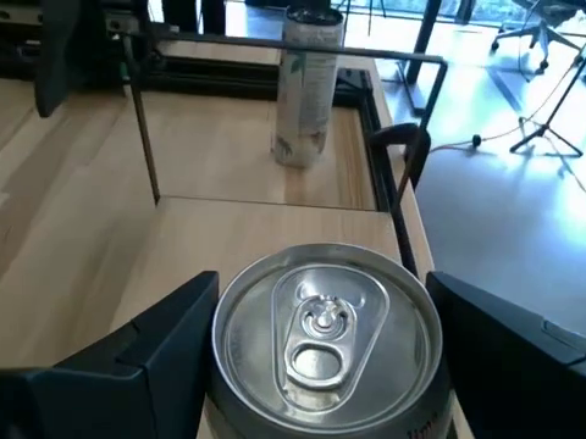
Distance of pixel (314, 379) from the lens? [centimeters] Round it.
Approx. 8 centimeters.
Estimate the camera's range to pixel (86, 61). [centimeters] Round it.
Approx. 25 centimeters.
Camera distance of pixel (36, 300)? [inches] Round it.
Approx. 12 inches.
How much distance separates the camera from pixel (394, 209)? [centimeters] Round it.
Approx. 34 centimeters.
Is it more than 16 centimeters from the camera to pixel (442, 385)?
No.
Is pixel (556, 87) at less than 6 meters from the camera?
Yes.
